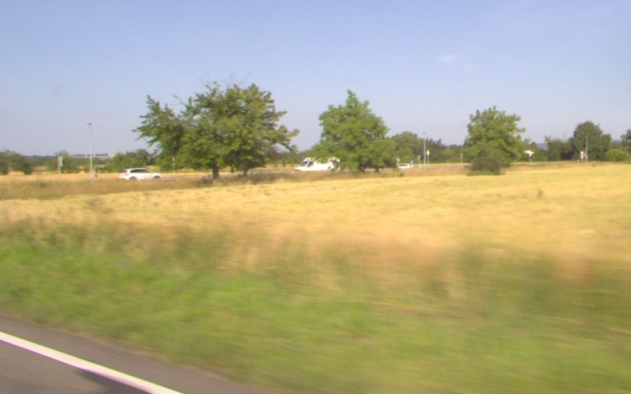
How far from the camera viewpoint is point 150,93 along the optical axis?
132 feet

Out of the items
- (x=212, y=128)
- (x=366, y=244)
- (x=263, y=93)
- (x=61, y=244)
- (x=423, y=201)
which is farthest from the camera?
(x=263, y=93)

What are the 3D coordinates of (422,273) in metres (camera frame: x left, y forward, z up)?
(-1.23, 6.54, -0.84)

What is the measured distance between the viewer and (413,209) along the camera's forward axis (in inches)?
640

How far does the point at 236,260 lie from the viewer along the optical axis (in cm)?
883

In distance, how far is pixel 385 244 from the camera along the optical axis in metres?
7.15

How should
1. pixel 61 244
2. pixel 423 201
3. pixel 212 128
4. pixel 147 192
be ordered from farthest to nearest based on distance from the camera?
pixel 212 128 > pixel 147 192 > pixel 423 201 > pixel 61 244

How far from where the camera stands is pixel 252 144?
1585 inches

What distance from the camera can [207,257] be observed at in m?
9.17

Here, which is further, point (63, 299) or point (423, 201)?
point (423, 201)

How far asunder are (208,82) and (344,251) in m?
36.1

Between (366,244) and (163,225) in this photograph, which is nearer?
(366,244)

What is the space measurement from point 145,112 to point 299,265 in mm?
36738

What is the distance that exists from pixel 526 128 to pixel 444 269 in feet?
245

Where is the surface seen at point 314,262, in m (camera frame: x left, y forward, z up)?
(-0.01, 7.75, -0.83)

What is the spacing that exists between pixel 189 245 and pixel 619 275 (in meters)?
6.78

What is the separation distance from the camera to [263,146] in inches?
1741

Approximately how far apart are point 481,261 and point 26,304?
513 centimetres

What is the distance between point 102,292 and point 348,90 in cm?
4642

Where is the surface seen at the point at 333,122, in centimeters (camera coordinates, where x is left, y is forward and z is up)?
(-172, 5209, 644)

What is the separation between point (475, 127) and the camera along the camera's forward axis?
7519cm

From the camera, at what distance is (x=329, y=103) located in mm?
53130
